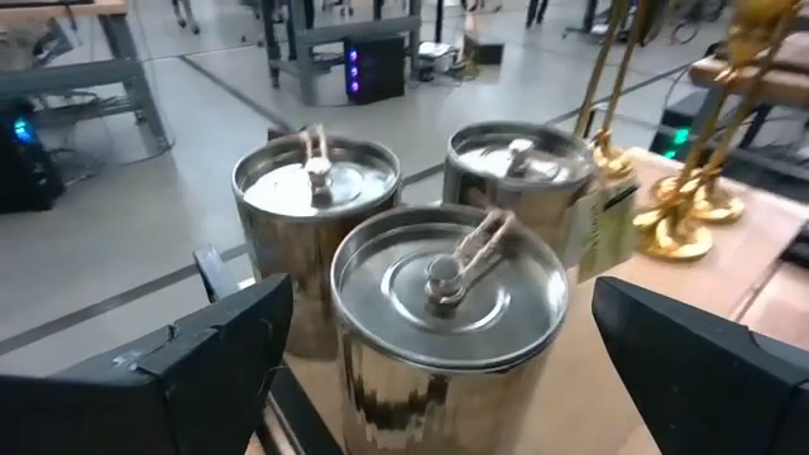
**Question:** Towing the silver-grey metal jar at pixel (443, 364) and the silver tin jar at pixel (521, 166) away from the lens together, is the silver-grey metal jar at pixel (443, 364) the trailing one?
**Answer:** Yes

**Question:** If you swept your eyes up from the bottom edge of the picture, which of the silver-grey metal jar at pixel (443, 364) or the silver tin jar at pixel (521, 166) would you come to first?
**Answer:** The silver-grey metal jar

